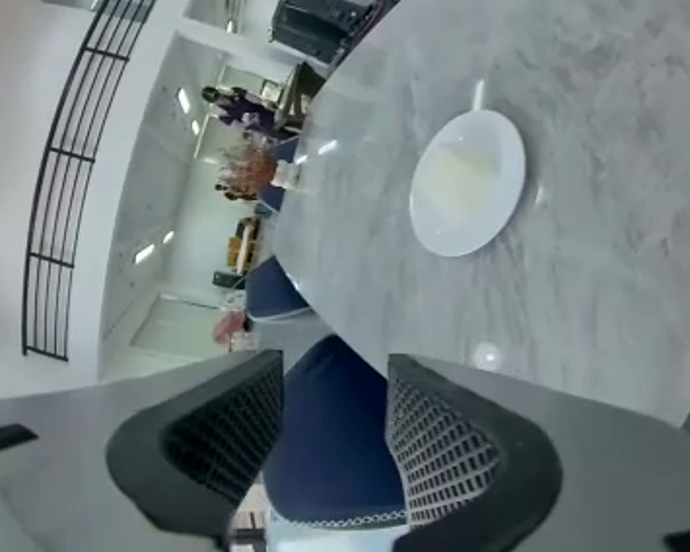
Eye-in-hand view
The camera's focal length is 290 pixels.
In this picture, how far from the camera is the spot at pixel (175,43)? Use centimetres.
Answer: 295 cm.
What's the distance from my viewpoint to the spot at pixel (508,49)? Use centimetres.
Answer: 22 cm.
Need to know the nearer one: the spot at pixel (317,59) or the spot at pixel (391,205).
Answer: The spot at pixel (391,205).
